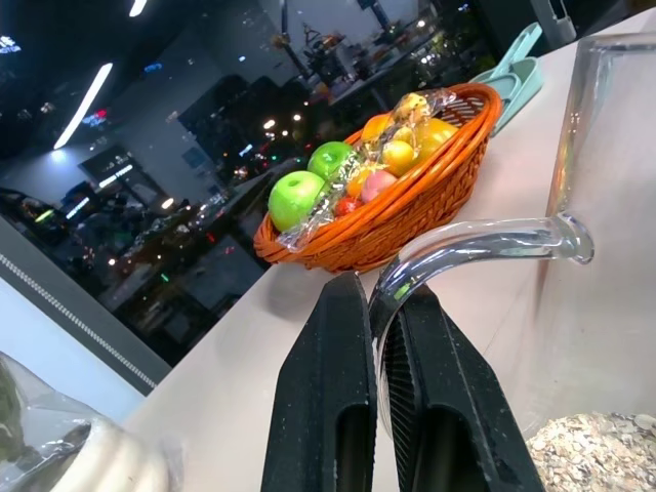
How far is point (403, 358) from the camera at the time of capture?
6.9cm

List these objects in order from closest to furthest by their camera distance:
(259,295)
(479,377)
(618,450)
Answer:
(479,377) < (618,450) < (259,295)

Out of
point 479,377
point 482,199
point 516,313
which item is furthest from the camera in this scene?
point 482,199

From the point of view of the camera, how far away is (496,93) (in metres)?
0.314

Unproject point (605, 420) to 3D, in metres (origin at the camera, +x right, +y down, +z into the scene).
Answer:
(0.091, 0.057, 0.131)

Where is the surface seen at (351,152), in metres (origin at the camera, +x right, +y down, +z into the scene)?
(0.020, -0.085, 0.359)

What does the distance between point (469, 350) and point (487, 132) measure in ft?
0.870

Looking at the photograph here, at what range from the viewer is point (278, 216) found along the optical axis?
14.83 inches

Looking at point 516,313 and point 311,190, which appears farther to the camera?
point 311,190

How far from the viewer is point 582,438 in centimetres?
13.1

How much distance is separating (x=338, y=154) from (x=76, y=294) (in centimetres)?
60.5

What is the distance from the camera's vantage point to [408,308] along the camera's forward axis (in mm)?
75

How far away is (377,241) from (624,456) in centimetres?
21.3

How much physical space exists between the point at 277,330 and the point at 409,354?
319 millimetres

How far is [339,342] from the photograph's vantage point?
0.221 feet

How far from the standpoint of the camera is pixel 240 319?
0.464 m

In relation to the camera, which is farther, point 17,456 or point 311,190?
point 311,190

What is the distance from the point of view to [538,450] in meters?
0.134

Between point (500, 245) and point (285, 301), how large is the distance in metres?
0.358

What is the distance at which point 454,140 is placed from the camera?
291mm

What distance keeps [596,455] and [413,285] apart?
0.334ft

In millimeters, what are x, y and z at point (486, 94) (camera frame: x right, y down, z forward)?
(128, -124, 325)

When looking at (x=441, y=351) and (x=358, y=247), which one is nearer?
(x=441, y=351)
